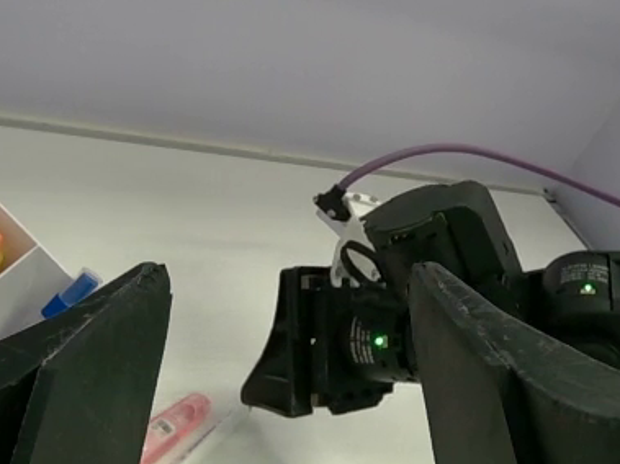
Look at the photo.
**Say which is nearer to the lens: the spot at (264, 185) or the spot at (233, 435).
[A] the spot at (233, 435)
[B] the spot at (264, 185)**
[A] the spot at (233, 435)

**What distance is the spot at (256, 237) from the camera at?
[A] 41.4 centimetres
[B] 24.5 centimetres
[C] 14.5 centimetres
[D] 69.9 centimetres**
[D] 69.9 centimetres

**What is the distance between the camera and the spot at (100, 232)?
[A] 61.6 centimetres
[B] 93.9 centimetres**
[A] 61.6 centimetres

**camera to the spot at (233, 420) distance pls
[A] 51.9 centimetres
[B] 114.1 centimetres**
[A] 51.9 centimetres

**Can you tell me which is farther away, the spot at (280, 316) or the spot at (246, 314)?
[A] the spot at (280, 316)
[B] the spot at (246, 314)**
[B] the spot at (246, 314)

